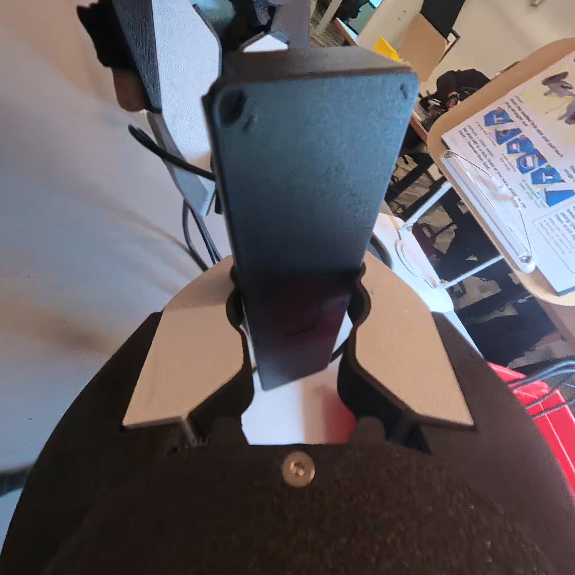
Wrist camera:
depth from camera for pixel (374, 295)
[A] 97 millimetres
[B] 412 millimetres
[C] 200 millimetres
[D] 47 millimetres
[A] 97 millimetres

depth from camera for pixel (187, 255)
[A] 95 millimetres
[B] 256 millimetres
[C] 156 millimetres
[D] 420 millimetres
[B] 256 millimetres

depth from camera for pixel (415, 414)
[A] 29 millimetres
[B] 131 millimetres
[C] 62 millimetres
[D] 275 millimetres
[C] 62 millimetres

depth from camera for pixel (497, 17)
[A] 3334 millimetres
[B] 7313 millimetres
[A] 3334 millimetres

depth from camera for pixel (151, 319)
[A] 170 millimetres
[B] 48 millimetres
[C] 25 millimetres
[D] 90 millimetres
[D] 90 millimetres

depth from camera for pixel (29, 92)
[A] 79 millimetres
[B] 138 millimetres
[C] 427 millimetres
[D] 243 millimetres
[D] 243 millimetres

